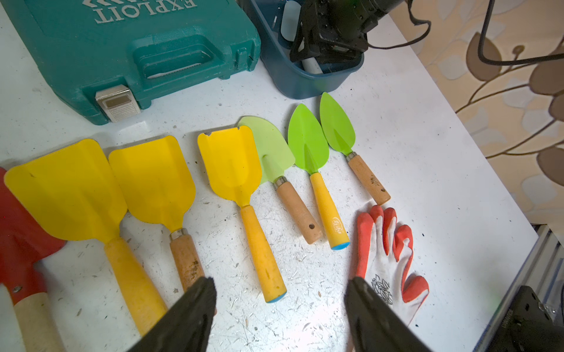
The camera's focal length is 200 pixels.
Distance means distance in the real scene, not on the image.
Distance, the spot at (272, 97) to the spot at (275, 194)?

roughly 15.7 centimetres

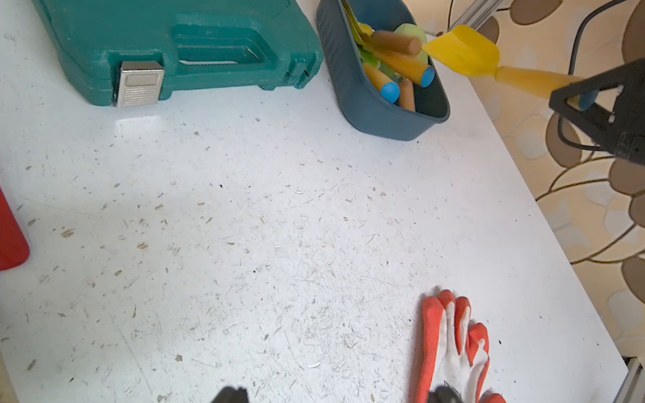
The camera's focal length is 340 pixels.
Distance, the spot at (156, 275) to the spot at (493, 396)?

roughly 36.1 centimetres

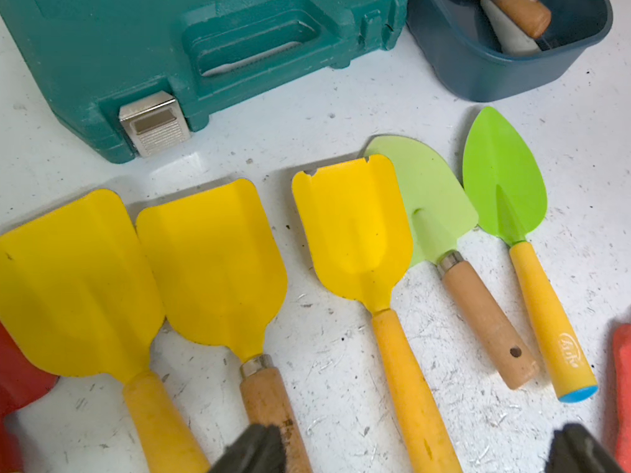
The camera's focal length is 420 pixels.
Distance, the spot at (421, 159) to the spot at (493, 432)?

roughly 18.2 centimetres

